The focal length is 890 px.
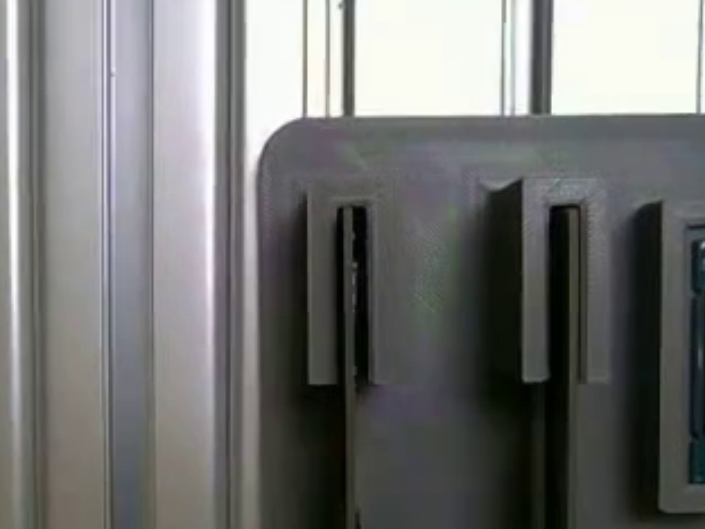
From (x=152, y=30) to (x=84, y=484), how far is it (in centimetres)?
9.4

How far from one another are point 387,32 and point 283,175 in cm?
3.7

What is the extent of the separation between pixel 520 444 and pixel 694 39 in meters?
0.090

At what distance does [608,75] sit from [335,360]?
0.084m

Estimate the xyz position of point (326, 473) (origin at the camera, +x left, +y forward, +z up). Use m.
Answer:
(0.005, 0.175, -0.042)

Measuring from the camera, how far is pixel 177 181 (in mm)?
182

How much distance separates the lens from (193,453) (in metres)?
0.178

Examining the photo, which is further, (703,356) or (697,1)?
(697,1)

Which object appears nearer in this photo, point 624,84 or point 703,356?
point 703,356

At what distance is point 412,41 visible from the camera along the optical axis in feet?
0.611

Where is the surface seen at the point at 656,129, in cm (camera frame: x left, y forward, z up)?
(-5.9, 18.0, 2.6)

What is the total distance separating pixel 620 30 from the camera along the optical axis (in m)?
0.189

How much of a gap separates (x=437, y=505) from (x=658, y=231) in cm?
6.7

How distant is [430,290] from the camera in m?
0.175

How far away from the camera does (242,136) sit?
0.601ft

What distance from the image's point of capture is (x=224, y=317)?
18.1 centimetres

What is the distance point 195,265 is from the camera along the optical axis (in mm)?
181

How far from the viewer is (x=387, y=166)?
0.177 m

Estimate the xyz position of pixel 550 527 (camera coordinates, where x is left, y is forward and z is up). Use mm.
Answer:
(-36, 160, -48)

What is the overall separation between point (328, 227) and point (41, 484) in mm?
82
